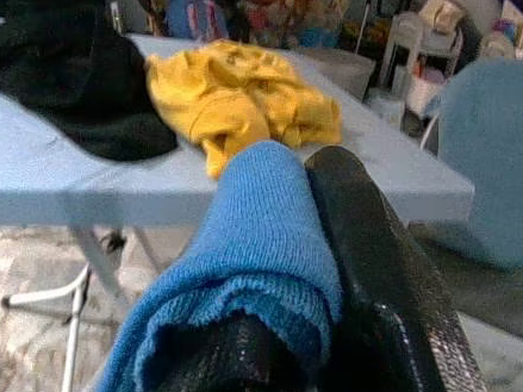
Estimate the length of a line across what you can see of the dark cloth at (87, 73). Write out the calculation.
Actual size ~ 14.4 cm
Edges: (44, 117), (123, 38)
Apparent size = sqrt((123 - 44)**2 + (117 - 38)**2) = 112 px
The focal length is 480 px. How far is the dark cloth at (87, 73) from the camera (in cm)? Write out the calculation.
Distance from the camera = focal length * actual size / apparent size = 480 * 14.4 / 112 = 61.7 cm
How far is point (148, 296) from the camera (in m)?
0.064
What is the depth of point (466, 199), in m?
0.593
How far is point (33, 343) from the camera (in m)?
1.199
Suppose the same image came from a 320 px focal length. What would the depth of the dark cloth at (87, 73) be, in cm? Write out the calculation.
Distance from the camera = focal length * actual size / apparent size = 320 * 14.4 / 112 = 41.1 cm
